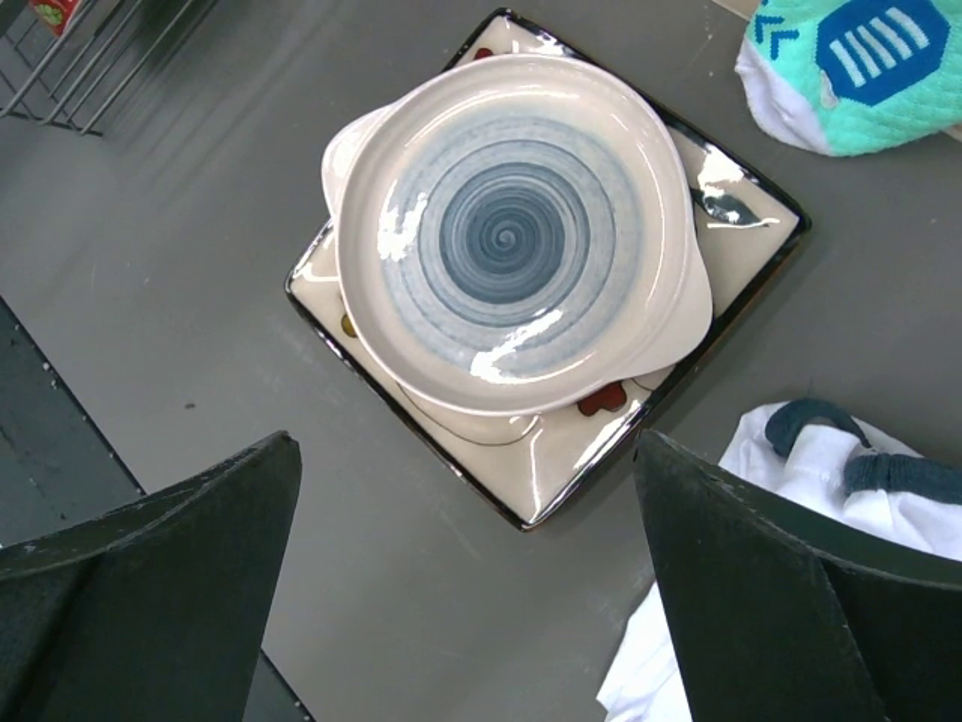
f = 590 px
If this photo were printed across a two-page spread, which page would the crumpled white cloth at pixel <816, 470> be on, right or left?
right
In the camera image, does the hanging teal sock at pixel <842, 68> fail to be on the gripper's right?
no
